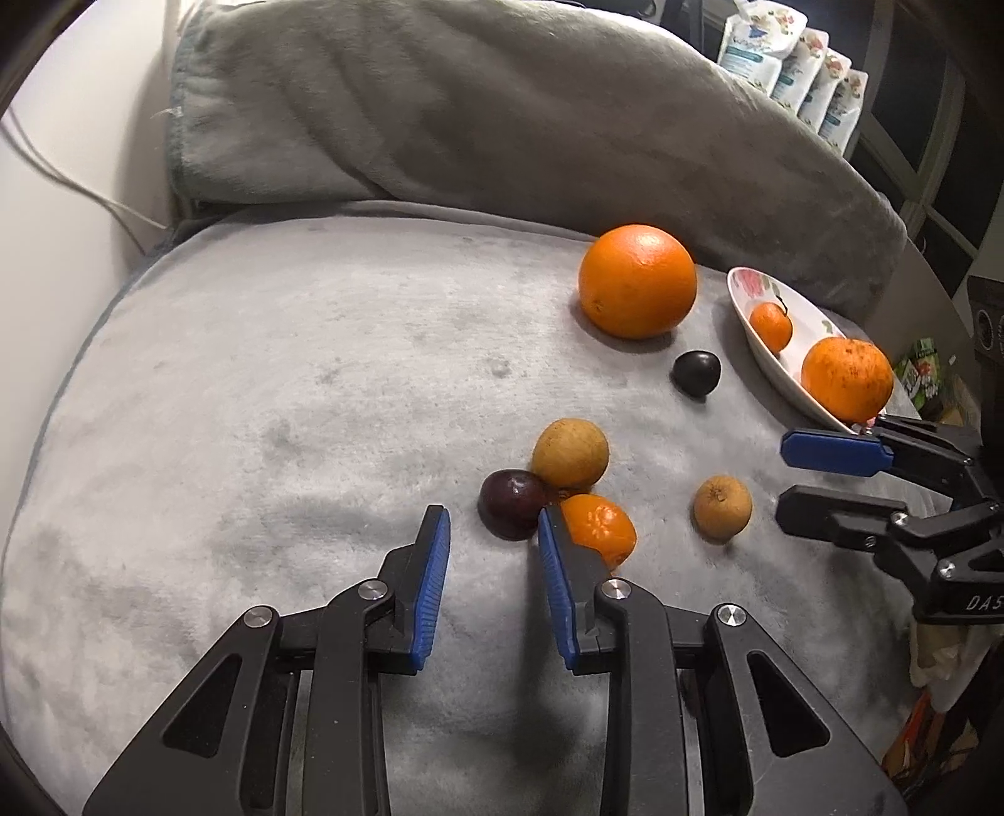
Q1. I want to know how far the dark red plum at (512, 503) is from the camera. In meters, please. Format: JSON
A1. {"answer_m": 0.123}

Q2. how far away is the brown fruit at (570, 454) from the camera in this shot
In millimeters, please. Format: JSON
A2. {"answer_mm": 130}

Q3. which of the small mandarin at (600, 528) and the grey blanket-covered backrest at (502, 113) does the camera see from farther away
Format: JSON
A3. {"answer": "grey blanket-covered backrest"}

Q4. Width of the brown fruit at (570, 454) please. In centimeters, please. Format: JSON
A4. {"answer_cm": 2.7}

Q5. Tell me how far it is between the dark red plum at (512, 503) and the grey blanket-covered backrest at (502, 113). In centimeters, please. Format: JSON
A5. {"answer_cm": 25.1}

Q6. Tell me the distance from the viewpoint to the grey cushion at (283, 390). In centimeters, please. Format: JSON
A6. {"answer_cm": 14.7}

